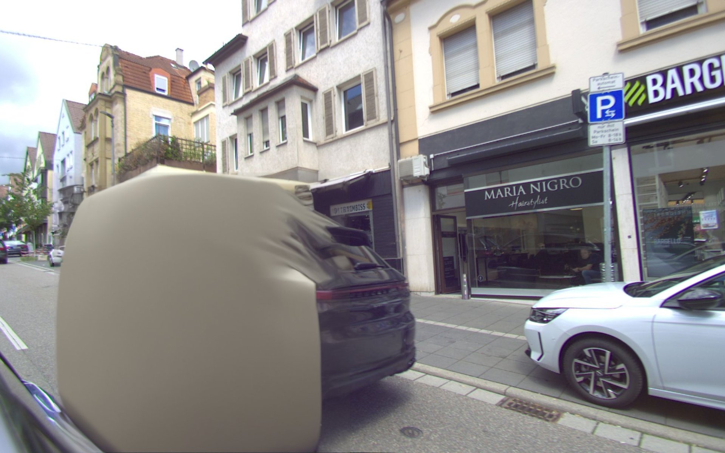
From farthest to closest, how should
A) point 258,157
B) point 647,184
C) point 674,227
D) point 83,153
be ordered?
point 83,153, point 258,157, point 647,184, point 674,227

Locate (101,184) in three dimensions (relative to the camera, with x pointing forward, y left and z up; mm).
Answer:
(25941, 17604, 2759)

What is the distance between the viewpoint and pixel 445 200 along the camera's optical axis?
11228 millimetres

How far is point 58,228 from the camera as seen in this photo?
124ft

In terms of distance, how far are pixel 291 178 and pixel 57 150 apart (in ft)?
129

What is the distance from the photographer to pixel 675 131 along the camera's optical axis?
6.60 m

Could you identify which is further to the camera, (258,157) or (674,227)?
(258,157)

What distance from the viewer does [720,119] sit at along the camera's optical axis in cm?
624

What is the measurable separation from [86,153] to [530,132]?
35364 mm

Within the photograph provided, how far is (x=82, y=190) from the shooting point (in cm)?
3150

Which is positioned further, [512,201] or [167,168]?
[167,168]

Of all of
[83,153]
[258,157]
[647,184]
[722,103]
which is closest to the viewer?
[722,103]

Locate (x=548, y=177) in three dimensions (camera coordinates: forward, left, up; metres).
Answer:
(7.95, -4.03, 0.98)

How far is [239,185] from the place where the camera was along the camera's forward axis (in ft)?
46.1

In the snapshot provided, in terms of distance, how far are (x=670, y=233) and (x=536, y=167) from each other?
9.29 ft

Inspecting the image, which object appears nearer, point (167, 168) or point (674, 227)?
point (674, 227)

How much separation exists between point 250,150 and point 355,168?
487cm

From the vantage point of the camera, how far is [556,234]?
18.5 m

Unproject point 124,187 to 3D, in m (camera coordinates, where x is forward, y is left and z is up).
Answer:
(24.76, 15.26, 2.39)

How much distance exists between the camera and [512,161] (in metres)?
8.46

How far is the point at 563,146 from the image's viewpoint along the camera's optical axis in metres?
7.82

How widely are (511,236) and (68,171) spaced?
39.1m

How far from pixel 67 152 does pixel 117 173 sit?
1498 centimetres
